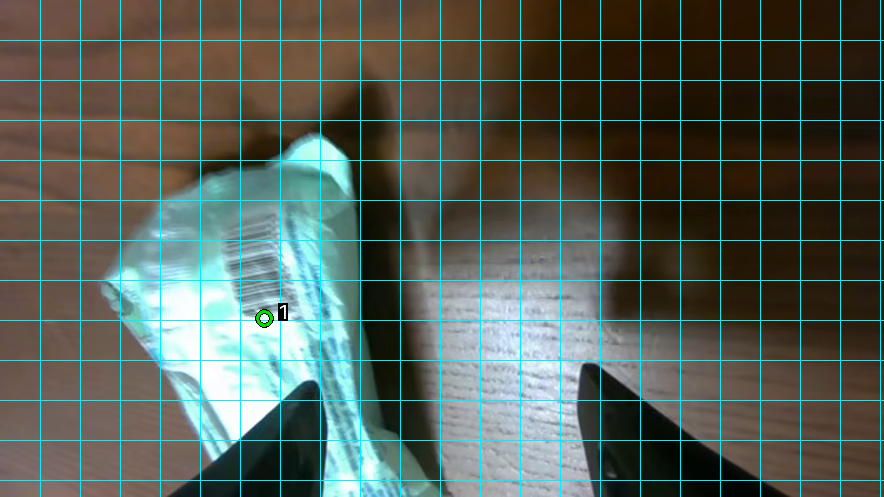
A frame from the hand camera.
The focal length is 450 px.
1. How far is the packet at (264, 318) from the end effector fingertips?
approx. 4.3 cm
